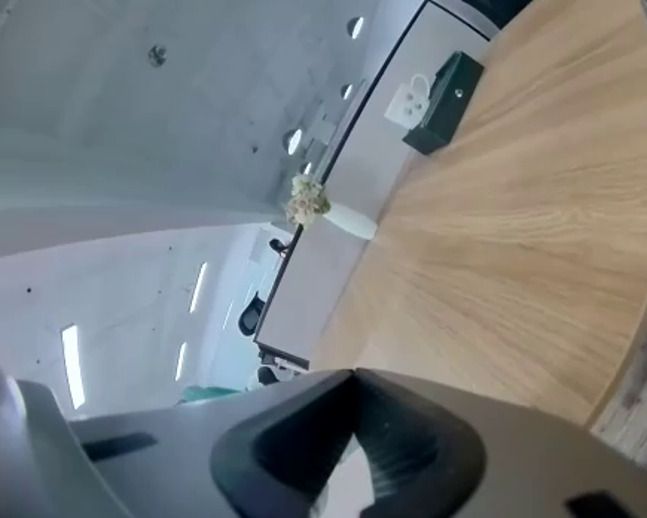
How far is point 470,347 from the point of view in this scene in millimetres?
173

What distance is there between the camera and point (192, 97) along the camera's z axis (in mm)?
2547

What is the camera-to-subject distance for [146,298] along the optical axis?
3.781 meters

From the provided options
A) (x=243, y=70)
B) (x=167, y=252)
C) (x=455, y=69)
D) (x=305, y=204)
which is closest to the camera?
(x=455, y=69)

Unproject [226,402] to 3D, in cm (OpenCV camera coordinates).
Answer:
(-3.5, 5.0, 7.0)

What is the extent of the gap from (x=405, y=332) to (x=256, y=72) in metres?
4.745

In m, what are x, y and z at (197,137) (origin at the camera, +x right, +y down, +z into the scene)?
(-2.005, -1.860, 3.077)

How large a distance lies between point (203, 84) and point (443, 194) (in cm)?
374.1

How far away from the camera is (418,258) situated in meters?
0.359

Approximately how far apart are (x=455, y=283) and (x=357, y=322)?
32.2 cm

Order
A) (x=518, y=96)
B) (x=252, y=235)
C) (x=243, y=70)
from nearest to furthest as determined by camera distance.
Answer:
(x=518, y=96) → (x=243, y=70) → (x=252, y=235)

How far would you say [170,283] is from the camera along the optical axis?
14.155 feet

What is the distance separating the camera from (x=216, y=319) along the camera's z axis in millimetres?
5346

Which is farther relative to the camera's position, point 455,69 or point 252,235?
point 252,235

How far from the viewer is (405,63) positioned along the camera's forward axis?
2.306 ft

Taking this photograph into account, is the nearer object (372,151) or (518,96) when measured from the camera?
(518,96)

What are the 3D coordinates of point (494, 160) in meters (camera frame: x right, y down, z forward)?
(0.229, -0.137, 0.238)

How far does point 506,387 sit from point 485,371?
25 millimetres

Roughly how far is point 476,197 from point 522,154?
3.26 inches

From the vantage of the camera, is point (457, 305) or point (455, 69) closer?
point (457, 305)

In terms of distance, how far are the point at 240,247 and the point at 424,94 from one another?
18.171 ft

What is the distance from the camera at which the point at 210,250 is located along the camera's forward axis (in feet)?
16.440

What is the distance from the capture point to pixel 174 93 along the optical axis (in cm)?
223.3
